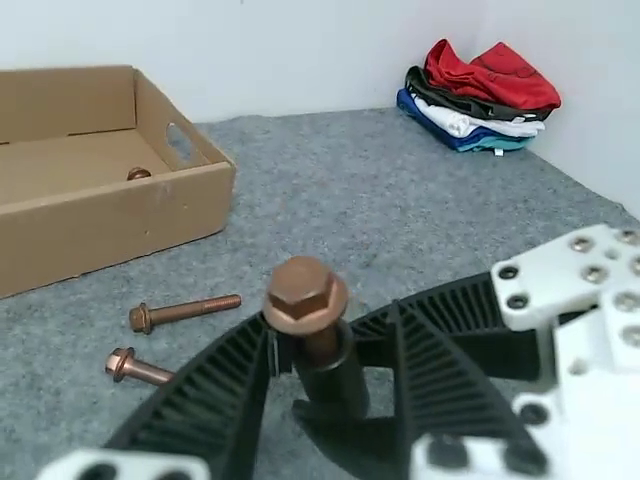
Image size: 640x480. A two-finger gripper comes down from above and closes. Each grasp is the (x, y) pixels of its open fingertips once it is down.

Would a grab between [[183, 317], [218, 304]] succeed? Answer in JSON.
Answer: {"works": false, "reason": "too_narrow"}

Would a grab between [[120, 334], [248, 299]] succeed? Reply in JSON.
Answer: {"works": true}

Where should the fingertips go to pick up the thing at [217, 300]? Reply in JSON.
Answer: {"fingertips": [[183, 297], [193, 330]]}

